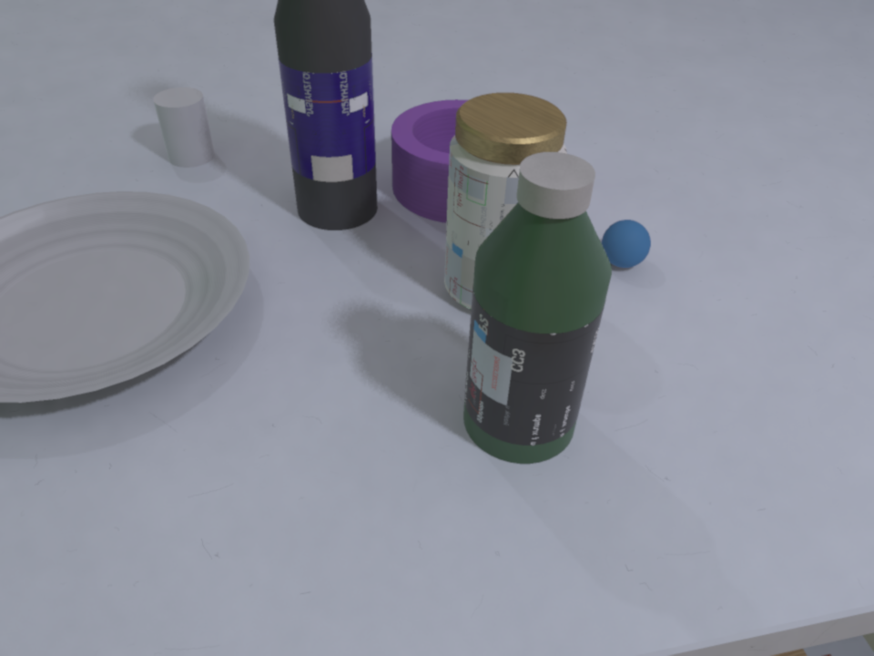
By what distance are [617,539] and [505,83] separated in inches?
20.28

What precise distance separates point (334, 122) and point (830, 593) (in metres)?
0.37

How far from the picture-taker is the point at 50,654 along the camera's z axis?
283mm

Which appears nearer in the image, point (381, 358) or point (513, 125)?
point (513, 125)

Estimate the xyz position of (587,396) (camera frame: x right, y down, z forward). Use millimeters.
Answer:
(84, 38, 395)

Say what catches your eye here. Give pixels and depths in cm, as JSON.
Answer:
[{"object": "bottle", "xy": [535, 314], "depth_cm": 29.3}, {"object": "plate", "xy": [109, 289], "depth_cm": 44.8}]

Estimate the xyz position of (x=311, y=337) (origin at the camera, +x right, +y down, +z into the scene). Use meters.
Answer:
(-0.075, 0.006, 0.425)

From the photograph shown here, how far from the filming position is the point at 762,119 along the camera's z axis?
664mm

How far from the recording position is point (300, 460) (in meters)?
0.36

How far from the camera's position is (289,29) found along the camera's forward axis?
1.381 ft

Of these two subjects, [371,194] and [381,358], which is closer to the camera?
[381,358]

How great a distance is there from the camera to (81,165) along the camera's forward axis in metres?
0.57

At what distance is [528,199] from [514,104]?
0.445 feet

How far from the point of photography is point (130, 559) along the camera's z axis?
0.31m

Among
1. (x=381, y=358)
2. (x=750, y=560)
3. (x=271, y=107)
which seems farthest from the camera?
(x=271, y=107)

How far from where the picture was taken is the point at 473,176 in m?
0.38

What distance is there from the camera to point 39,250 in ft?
1.54

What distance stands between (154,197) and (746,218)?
0.43 m
